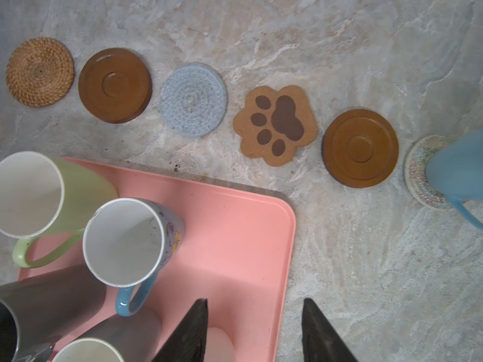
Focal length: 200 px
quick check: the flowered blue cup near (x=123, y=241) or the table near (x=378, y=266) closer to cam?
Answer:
Going with the flowered blue cup.
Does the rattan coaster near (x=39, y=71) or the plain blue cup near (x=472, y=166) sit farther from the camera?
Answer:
The more distant is the rattan coaster.
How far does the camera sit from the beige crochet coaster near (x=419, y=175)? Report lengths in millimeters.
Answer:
Roughly 303 millimeters from the viewpoint.
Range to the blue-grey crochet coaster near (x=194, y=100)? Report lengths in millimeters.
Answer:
It's roughly 316 millimeters from the lens.
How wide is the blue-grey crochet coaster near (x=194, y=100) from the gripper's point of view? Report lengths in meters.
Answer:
About 0.108 meters, judging by the image.
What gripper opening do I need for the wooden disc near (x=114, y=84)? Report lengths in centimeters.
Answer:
It's about 11.5 centimeters across.
